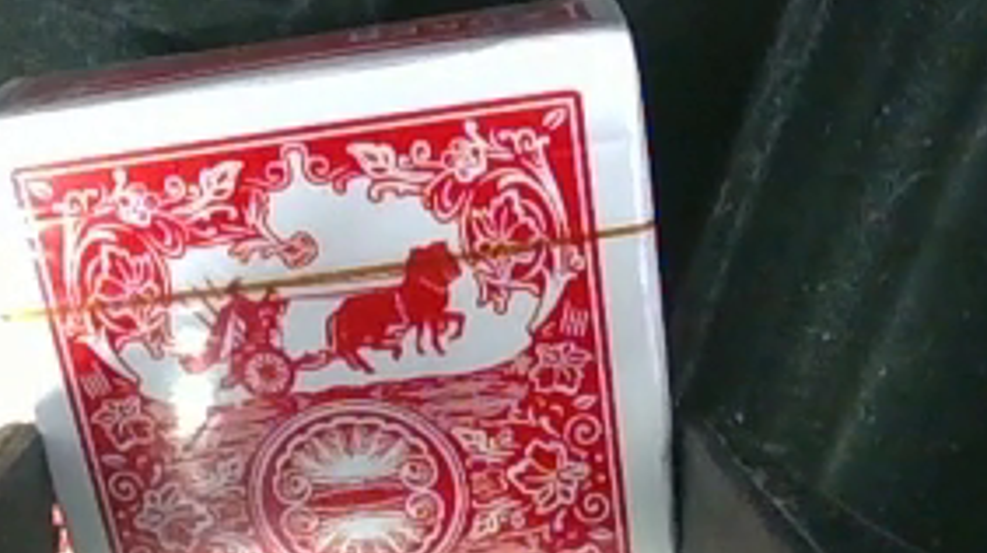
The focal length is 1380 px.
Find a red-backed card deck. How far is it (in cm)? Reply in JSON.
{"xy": [348, 372], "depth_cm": 13.7}
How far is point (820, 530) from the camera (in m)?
0.107
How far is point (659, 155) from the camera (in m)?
0.159
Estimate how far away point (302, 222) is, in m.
0.132
